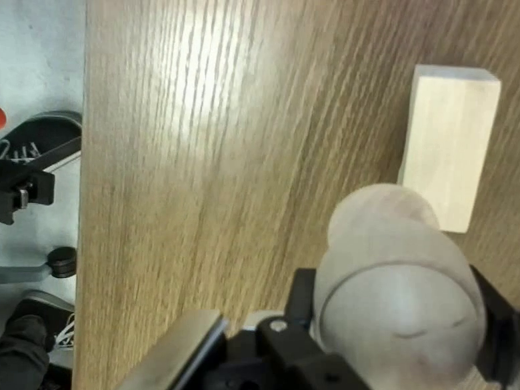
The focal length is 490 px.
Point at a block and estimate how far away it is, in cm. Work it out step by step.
Position in the image: (454, 91)
Edge pixels: (406, 141), (485, 153)
Size in the image = √((485 − 406)² + (153 − 141)²) = 80 px
Real size ≈ 3.0 cm
Distance = focal length × real size ÷ size in the image = 490 × 3.0 ÷ 80 = 18.4 cm
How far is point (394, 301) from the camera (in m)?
0.126
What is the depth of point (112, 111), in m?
0.232
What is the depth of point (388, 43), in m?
0.200
